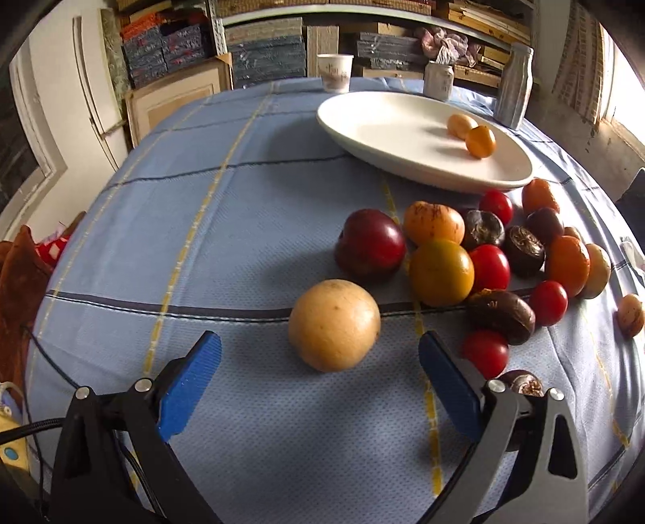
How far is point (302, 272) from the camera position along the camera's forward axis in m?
0.152

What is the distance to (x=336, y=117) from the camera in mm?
253

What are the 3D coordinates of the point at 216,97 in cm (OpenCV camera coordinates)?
(-24.2, -39.6, 45.0)

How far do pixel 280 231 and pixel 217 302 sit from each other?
6.6 cm

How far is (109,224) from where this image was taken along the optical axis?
191mm

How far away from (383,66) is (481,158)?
3.859 feet

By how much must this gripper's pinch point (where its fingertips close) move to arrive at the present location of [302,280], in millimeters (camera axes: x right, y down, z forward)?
(-9, -26, 18)

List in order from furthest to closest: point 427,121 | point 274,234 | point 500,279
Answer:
point 427,121 > point 274,234 > point 500,279

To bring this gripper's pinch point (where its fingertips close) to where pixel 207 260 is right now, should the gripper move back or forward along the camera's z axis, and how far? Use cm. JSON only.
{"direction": "forward", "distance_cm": 3.1}

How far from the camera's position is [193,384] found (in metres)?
0.079

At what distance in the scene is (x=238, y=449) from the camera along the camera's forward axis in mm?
90

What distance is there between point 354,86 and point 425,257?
1.644 feet

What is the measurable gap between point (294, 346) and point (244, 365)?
0.034 metres

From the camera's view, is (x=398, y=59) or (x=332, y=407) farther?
(x=398, y=59)

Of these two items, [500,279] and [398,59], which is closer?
[500,279]

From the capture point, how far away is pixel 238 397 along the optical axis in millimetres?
107

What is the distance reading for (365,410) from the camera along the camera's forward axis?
10.2 cm

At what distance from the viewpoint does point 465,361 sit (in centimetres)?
7.6

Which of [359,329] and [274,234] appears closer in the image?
[359,329]

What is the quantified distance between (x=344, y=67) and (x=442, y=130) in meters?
0.249

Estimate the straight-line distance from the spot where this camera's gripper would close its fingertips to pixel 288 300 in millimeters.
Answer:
25

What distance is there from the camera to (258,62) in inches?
36.69

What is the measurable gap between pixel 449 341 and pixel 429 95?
530mm

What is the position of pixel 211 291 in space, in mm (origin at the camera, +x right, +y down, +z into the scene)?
(-68, 16, 146)

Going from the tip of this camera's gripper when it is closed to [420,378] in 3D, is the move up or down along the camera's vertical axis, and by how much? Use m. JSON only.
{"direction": "down", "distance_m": 0.022}

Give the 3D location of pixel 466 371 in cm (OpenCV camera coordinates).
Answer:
(5.2, 3.7, 7.1)

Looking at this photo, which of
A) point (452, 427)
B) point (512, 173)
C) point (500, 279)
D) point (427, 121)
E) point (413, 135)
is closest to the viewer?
point (452, 427)
